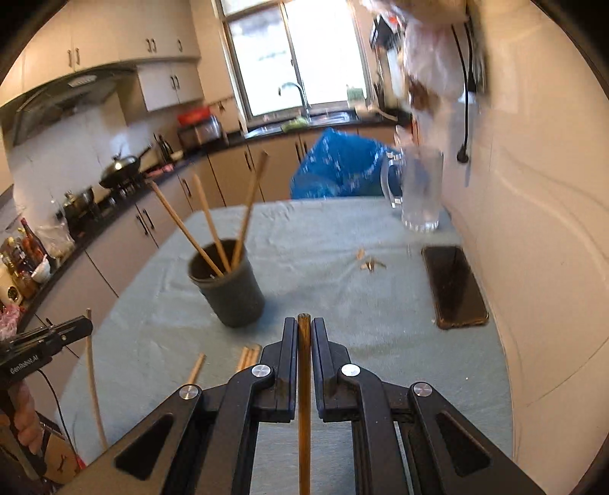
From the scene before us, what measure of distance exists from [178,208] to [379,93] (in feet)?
5.412

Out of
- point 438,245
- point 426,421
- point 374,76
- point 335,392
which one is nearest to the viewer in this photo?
point 426,421

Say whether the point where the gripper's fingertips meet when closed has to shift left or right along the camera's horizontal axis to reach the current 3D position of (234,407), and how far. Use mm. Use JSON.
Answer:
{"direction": "left", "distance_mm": 22}

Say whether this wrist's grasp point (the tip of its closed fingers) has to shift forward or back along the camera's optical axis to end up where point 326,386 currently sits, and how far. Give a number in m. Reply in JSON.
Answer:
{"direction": "back", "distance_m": 0.056}

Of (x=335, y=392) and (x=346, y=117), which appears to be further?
(x=346, y=117)

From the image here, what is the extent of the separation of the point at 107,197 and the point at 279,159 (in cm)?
126.5

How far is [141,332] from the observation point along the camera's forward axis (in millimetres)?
331

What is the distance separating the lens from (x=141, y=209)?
1026mm

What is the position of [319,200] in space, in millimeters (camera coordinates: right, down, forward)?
(49, -155, 569)

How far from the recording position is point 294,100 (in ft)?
5.569

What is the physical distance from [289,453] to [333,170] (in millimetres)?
790

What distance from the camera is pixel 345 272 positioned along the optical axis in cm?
36.3

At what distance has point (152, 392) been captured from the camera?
241 mm

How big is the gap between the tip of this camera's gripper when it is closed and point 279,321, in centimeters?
19.3

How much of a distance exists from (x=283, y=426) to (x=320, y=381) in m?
0.181

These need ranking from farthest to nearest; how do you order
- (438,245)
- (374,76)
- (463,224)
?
(374,76) → (463,224) → (438,245)

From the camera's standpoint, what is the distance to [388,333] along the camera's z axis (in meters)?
0.266

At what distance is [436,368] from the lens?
214 mm

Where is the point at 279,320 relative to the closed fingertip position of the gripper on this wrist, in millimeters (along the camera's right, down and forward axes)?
(-30, 43, 187)

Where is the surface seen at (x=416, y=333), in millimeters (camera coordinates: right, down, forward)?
(145, 88, 256)

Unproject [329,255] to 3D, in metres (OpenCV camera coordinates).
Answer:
(0.050, -0.013, 0.401)

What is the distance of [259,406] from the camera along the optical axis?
68 millimetres

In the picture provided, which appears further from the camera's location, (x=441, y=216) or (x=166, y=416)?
(x=441, y=216)

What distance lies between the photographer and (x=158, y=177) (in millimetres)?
1163

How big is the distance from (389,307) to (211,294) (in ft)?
0.760

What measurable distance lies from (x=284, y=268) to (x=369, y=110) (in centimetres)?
129.5

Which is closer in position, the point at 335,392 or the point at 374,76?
the point at 335,392
